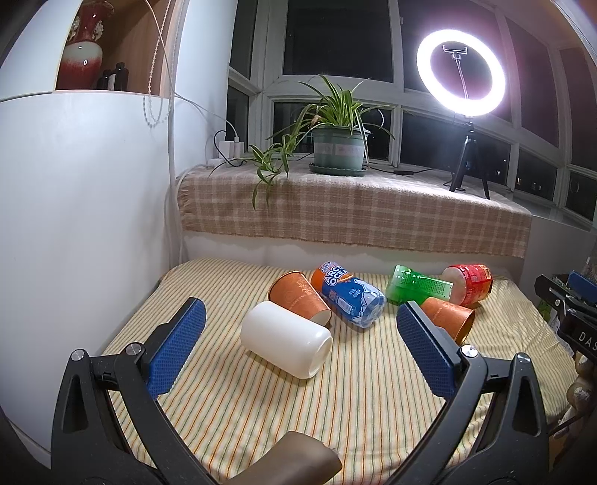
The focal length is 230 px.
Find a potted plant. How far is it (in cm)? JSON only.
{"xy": [337, 143], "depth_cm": 50.2}
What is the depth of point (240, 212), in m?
0.487
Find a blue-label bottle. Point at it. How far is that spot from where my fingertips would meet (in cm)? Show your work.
Where the fingertips would meet: at (298, 296), depth: about 13.1 cm
Blue-label bottle: at (350, 294), depth: about 33.2 cm
Ahead = object depth - fingertip depth = 33.2 - 13.1 = 20.1 cm
Right of the fingertips: about 7.8 cm
Down from the fingertips: about 5.3 cm
Total distance = sqrt(ahead^2 + right^2 + down^2) = sqrt(20.1^2 + 7.8^2 + 5.3^2) = 22.2 cm
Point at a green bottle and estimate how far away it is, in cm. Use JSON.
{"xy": [414, 285], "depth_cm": 35.8}
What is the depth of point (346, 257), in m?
0.500
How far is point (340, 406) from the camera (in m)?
0.208
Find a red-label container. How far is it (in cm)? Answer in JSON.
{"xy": [472, 285], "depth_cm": 31.9}
